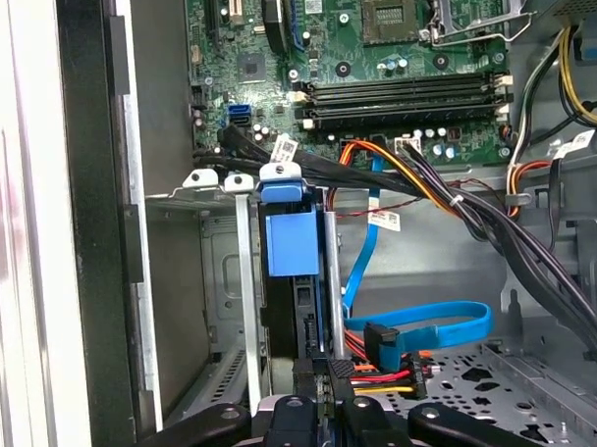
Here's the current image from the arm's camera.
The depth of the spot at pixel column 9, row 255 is 33.5 cm.
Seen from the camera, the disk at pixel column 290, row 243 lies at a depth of 16.5 cm.
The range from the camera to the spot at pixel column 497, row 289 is 31.6 cm.
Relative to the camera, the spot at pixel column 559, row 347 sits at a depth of 26.1 cm.
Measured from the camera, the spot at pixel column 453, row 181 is 30.8 cm away.
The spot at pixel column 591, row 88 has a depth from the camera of 30.6 cm.
